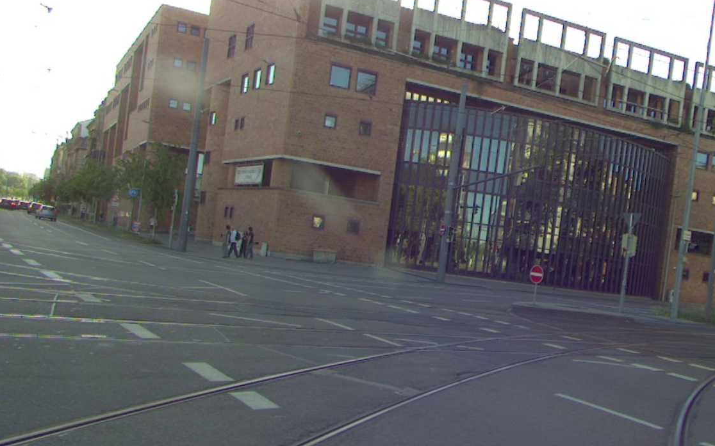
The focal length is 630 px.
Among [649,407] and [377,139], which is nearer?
[649,407]

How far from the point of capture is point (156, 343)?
807cm

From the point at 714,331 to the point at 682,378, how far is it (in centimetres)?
1541

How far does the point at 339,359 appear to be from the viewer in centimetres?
829

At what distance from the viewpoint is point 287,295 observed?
54.9ft

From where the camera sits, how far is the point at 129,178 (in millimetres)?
55629

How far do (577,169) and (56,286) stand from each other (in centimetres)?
3897

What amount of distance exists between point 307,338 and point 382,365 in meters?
1.89

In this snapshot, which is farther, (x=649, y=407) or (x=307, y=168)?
(x=307, y=168)

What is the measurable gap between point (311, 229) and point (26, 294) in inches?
1284

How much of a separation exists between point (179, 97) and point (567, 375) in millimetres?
62426

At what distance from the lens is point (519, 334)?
45.2ft

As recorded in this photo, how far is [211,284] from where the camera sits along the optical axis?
17.3 metres

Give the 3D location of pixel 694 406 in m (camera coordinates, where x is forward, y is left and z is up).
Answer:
(7.87, -4.56, -2.39)

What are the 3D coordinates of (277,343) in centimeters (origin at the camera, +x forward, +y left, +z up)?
(903, 110, -164)

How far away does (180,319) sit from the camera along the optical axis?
10.2m

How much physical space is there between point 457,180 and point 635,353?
25.9 meters

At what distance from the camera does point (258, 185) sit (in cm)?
4695

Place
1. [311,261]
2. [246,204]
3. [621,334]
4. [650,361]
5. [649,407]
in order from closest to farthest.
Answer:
1. [649,407]
2. [650,361]
3. [621,334]
4. [311,261]
5. [246,204]

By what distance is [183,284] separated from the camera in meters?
16.3

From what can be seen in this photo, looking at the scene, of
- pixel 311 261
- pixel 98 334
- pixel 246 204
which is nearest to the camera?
pixel 98 334

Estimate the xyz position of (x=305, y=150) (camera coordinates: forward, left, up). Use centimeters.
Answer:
(4374, 328, 457)

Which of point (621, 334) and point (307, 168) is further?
point (307, 168)
